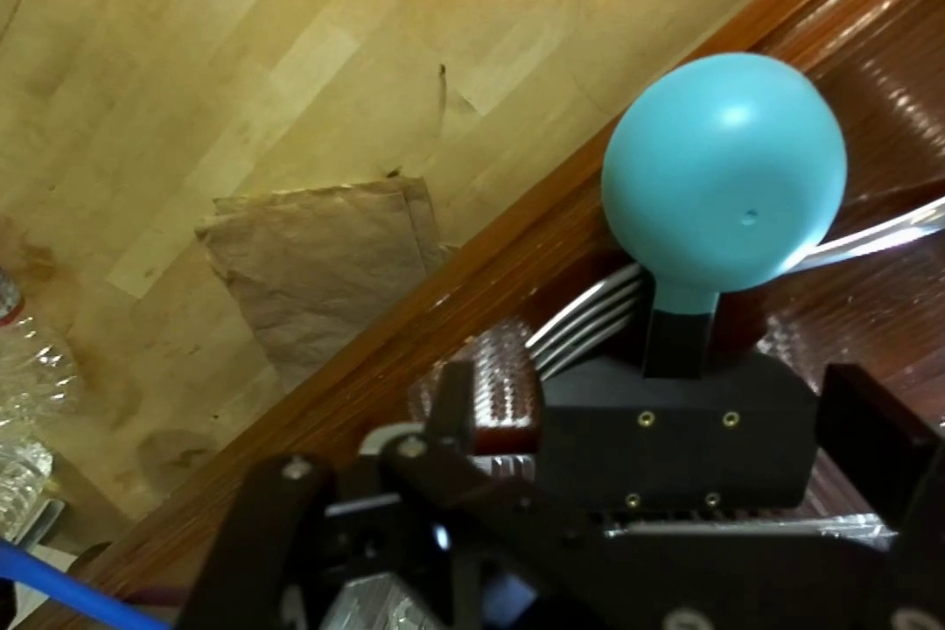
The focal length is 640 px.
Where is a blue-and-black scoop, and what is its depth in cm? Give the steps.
Pixel: (717, 197)
Endpoints: (622, 116), (782, 273)
Size in pixels = √((782 − 622)² + (273 − 116)²) = 224 px
Physical size ≈ 6.6 cm
Depth = focal length × physical size ÷ size in pixels = 640 × 6.6 ÷ 224 = 18.9 cm
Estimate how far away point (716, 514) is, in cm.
23.3
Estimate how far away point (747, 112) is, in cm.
16.7
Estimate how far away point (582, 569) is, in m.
0.079
